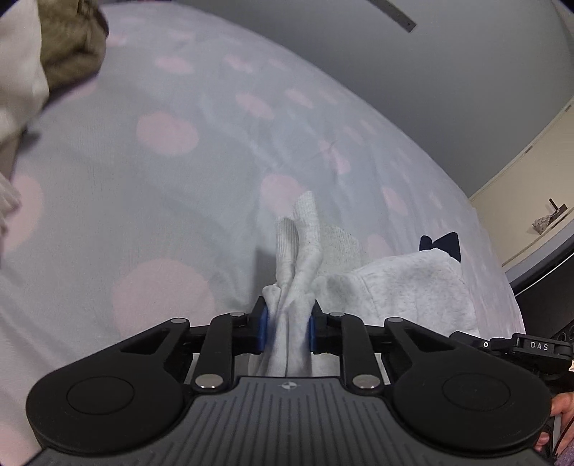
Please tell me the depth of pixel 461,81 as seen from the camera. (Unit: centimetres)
~119.4 cm.

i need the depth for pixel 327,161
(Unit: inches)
~15.0 in.

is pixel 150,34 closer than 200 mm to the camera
No.

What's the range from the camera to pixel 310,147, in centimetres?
~37.5 cm.

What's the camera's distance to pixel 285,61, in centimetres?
~60.1 cm.

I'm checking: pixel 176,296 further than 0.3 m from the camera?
No.

